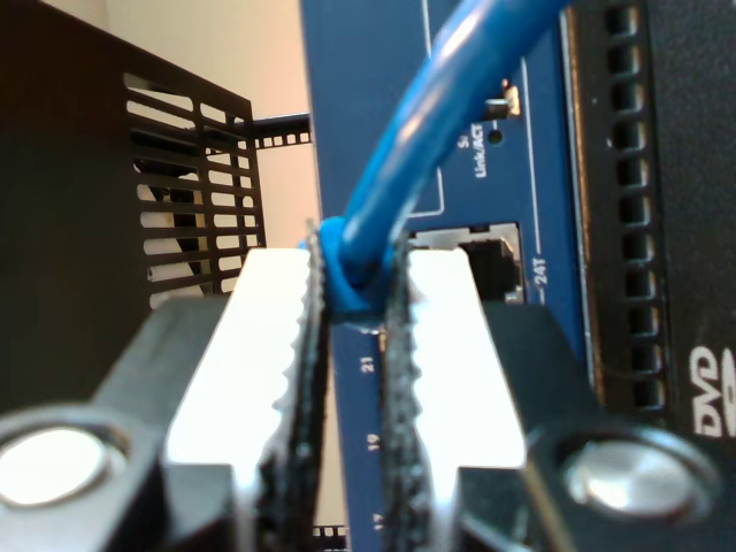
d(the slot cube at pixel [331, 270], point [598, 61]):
No slot cube in this image.
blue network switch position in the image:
[368, 68]
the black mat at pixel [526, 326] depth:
No black mat in this image.
